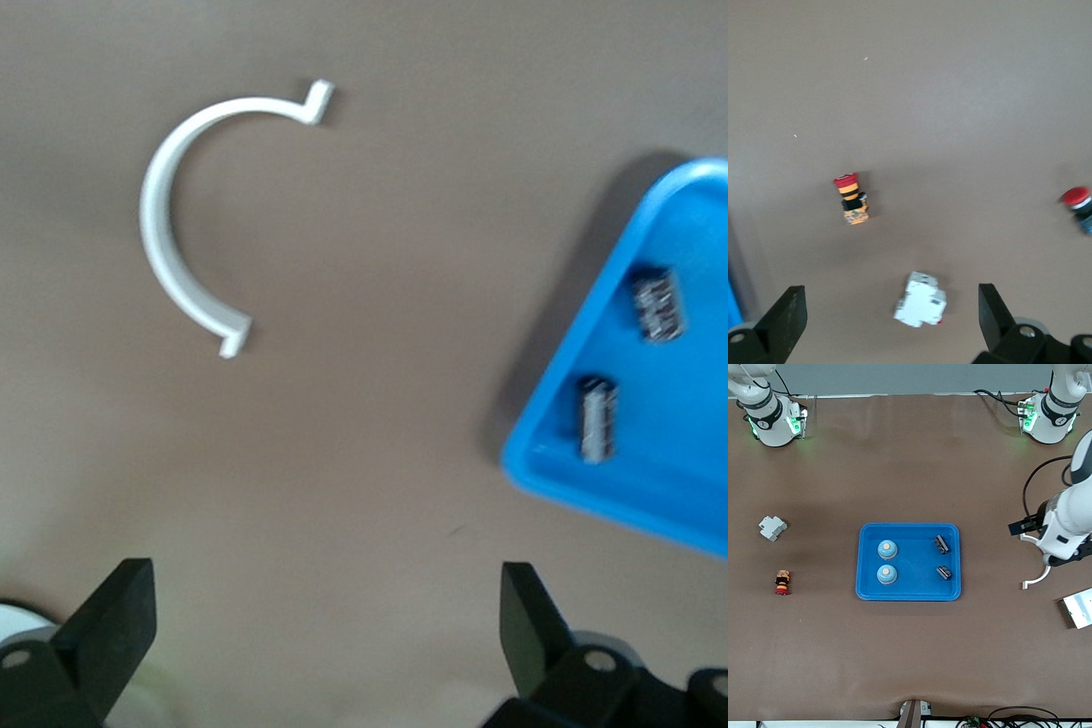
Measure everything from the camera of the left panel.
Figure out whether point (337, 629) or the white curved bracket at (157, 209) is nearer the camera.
Should be the white curved bracket at (157, 209).

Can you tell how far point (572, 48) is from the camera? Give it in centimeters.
Approximately 35.6cm.

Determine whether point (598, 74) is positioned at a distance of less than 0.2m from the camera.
no

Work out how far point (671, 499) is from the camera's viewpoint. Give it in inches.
18.9in, roughly.

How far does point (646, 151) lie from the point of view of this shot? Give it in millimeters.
Around 377mm.

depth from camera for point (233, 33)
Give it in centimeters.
I'd estimate 36.5cm.

